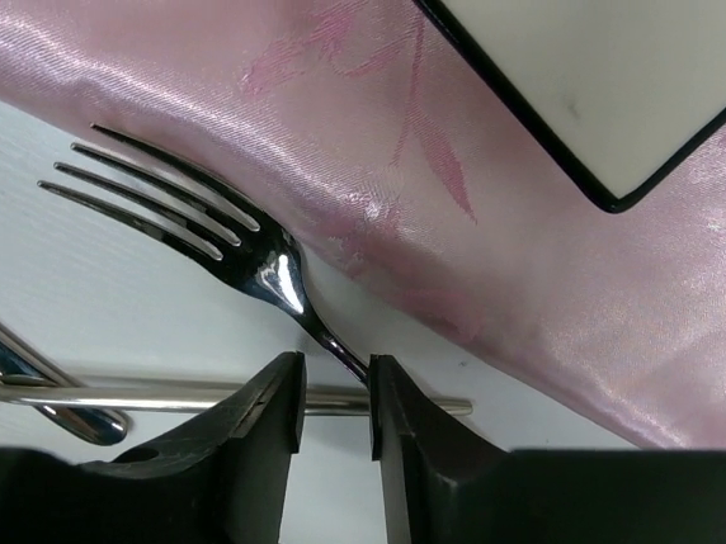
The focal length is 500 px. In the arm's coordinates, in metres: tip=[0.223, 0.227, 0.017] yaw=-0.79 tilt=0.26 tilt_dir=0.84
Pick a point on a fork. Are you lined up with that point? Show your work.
Fork: pixel (255, 259)
Going straight down, the gripper lands at: (336, 353)
Gap right in the image: about -0.021 m
Gap up in the image: about 0.035 m
Image right, in the arm's axes = (cos(yaw), sin(yaw)) = (cos(-0.79), sin(-0.79)) = (0.704, -0.710)
Image up, in the arm's axes = (-sin(yaw), cos(yaw)) = (0.710, 0.704)
Move = gap right * image right + gap up * image up = -0.021 * (0.704, -0.710) + 0.035 * (0.710, 0.704) = (0.010, 0.040) m
New position = tip + move = (0.223, 0.227) + (0.010, 0.040) = (0.233, 0.267) m
Distance to move = sqrt(0.010^2 + 0.040^2) = 0.041 m
Lined up (within 0.02 m)? 0.041 >= 0.02, so no
